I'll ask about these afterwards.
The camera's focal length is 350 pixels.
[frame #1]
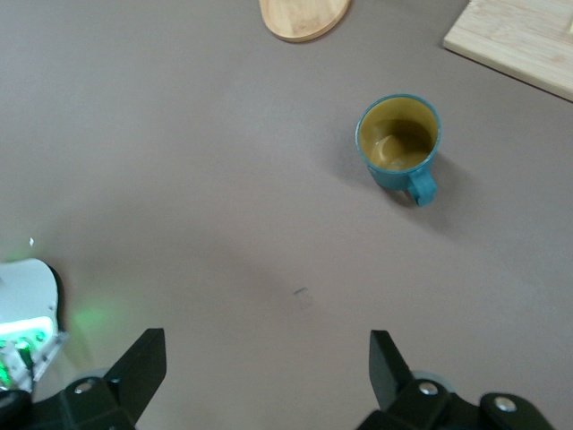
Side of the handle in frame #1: right.
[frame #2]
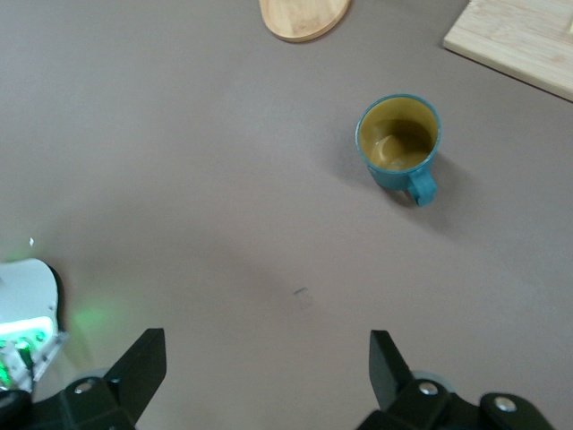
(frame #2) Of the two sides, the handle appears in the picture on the right.
